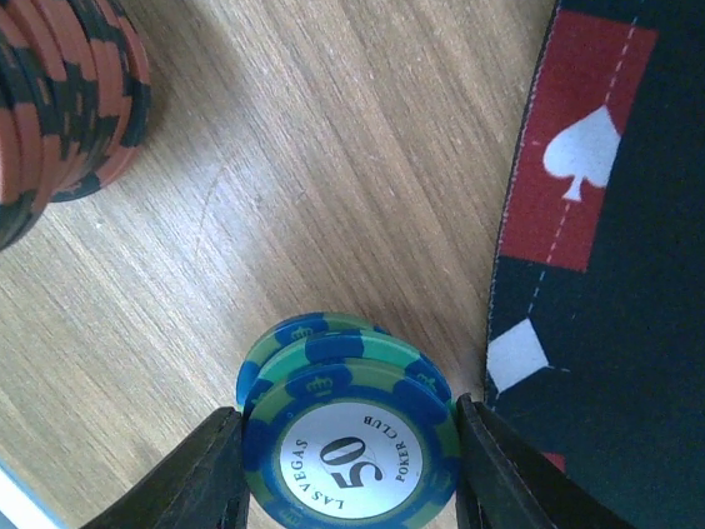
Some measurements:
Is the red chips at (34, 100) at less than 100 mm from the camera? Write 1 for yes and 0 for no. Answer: 1
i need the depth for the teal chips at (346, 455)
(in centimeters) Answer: about 8.5 cm
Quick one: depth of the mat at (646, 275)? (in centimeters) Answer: about 9.3 cm
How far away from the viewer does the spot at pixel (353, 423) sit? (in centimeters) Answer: about 8.4 cm
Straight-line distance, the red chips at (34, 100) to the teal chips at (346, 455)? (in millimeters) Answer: about 70 mm
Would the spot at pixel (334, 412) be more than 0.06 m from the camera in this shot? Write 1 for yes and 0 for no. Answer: 1
